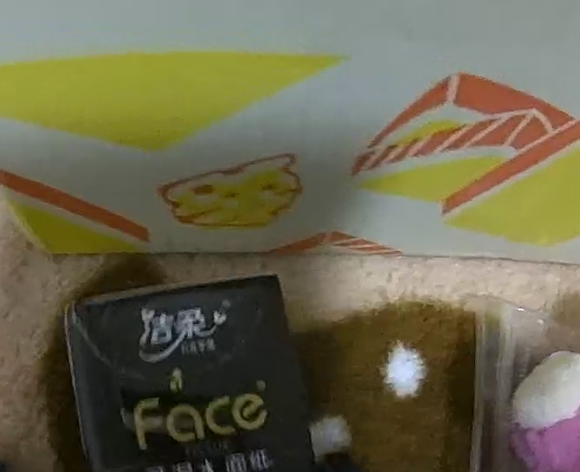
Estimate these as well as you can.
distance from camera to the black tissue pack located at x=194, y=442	9cm
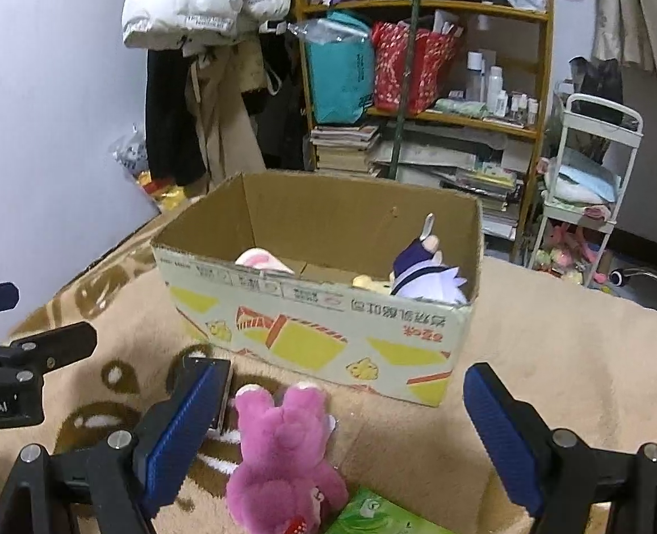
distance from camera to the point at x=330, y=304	21cm
